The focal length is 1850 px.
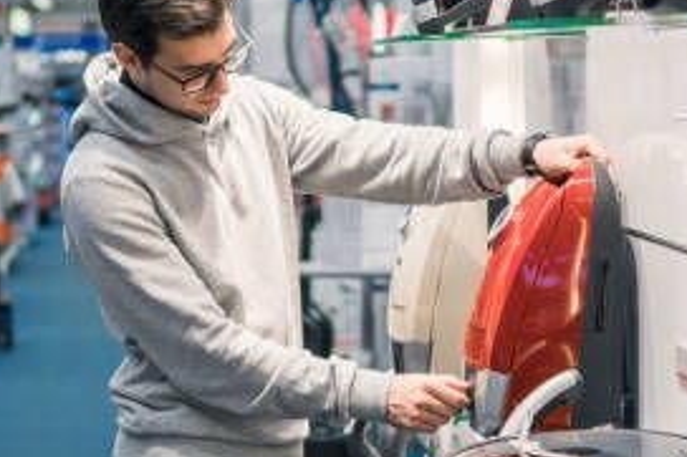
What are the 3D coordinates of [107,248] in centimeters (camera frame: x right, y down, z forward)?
(-34, 3, 266)

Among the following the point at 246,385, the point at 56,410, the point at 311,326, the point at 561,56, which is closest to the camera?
the point at 246,385

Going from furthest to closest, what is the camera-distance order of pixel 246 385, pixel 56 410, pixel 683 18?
pixel 56 410, pixel 246 385, pixel 683 18

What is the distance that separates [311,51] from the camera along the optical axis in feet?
27.3

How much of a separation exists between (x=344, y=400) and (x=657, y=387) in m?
0.52

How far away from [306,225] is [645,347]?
582 cm

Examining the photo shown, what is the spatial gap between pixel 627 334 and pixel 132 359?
0.77m

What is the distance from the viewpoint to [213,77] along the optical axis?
265 centimetres

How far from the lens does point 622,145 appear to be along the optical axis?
118 inches

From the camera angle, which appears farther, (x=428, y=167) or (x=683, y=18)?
(x=428, y=167)

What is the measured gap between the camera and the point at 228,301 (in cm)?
278

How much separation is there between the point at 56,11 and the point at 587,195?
4377 centimetres

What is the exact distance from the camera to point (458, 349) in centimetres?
342

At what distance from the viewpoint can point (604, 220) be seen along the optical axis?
2738mm

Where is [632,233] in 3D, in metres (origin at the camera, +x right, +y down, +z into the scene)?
(0.46, 0.01, 2.92)

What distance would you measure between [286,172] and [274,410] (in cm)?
44

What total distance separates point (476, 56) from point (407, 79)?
2.80 m

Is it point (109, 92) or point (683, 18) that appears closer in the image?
point (683, 18)

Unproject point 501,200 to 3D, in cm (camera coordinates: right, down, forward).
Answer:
(30, -5, 349)

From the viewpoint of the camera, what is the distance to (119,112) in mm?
2711

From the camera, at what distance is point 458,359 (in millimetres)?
3404

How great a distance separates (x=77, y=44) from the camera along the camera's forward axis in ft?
109

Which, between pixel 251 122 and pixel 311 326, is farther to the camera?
pixel 311 326
